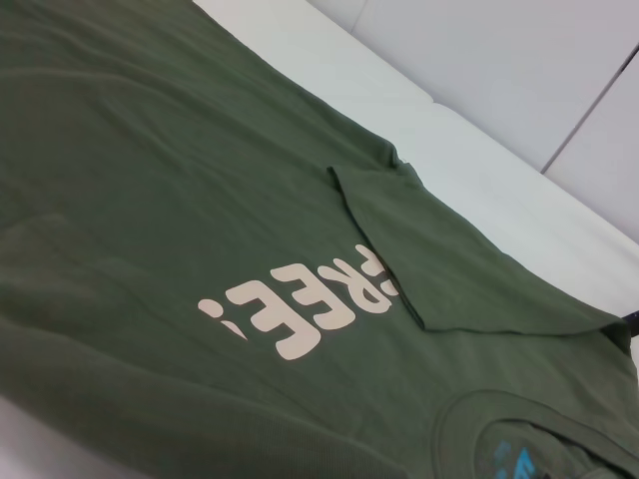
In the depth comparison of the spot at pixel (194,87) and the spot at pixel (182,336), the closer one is the spot at pixel (182,336).
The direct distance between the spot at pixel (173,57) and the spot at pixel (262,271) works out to 28.6 cm.
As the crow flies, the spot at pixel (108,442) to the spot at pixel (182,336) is 6.6 cm.
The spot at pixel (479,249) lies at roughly 50.2 cm from the camera.
